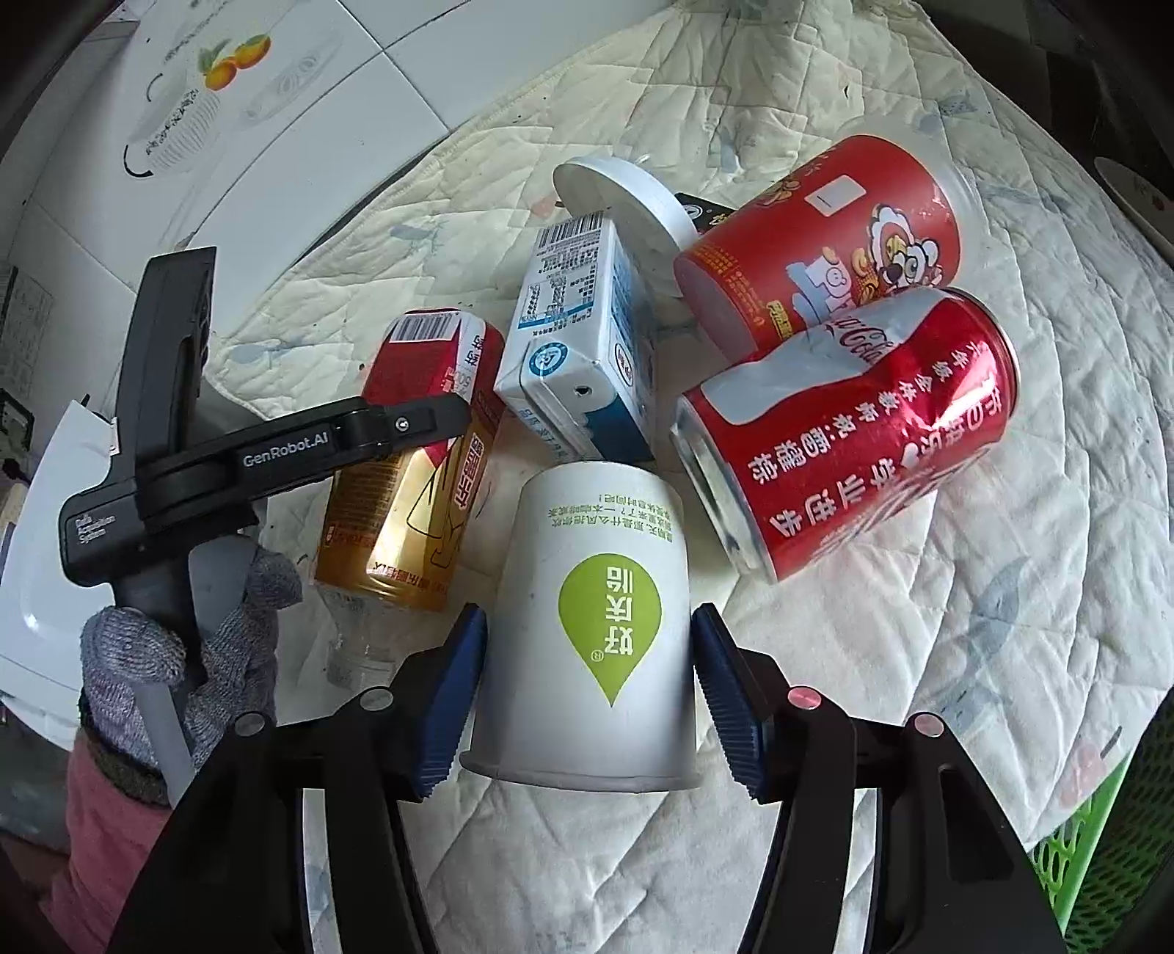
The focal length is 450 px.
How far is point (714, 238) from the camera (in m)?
0.132
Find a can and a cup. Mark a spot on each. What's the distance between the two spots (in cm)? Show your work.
Can: at (866, 432), depth ≈ 9.5 cm
Cup: at (588, 632), depth ≈ 9.7 cm
Gap in the image plane ≈ 8.3 cm
Depth gap = 9.7 - 9.5 = 0.2 cm
Distance = √(gap in the image plane² + depth gap²) = √(8.3² + 0.2²) = 8.3 cm
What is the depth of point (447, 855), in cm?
14.7
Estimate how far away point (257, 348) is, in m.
0.325
